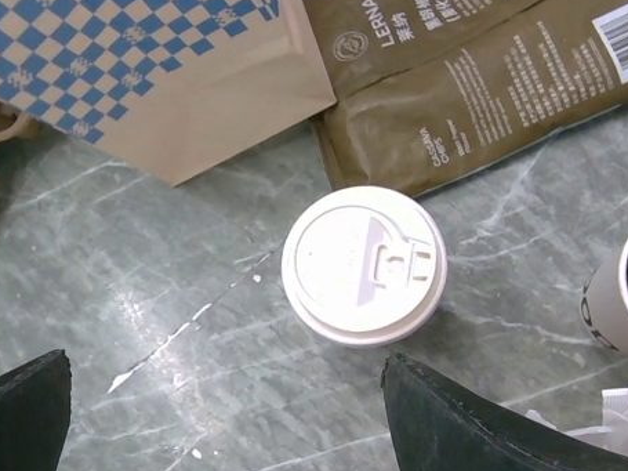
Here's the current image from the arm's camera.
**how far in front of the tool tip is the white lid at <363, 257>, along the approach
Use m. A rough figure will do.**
about 0.12 m

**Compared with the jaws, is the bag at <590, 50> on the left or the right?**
right

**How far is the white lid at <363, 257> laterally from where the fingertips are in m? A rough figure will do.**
right 0.07 m

